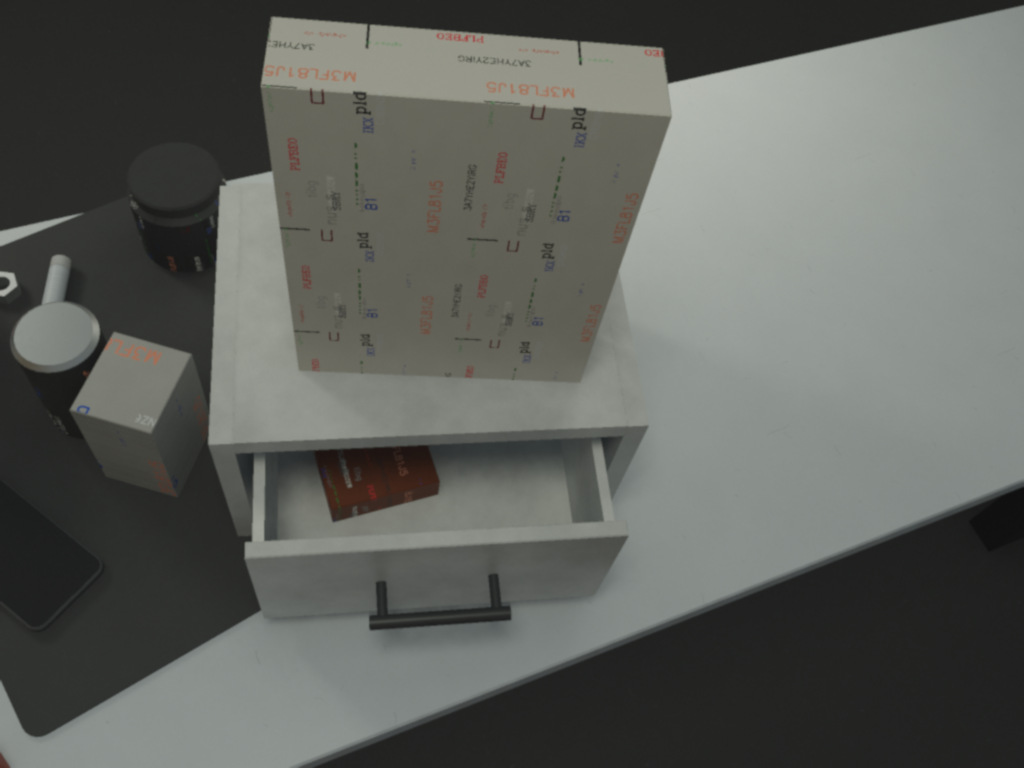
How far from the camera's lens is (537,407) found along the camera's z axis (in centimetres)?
74.3

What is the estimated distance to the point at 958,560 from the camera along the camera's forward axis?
1.723 meters

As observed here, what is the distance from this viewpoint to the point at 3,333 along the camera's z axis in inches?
36.05

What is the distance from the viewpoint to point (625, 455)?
787 mm

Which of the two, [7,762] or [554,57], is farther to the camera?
[7,762]

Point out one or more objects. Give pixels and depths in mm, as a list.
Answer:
- can [58, 356]: 774 mm

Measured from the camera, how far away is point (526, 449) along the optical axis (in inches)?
35.28

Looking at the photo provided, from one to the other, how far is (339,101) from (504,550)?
0.347 meters

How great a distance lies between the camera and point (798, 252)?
1.076 m

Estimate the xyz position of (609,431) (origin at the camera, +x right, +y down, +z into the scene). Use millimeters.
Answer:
(73, 35, 748)

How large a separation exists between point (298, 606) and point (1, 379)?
35.6 cm

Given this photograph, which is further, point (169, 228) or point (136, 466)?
point (169, 228)

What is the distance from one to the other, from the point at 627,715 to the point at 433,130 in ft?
3.958

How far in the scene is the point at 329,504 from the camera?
0.822m

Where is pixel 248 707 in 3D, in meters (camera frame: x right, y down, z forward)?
(-0.204, 0.251, 0.781)

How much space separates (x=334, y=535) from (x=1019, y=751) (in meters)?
1.273

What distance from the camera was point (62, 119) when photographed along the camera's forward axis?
198.2 cm
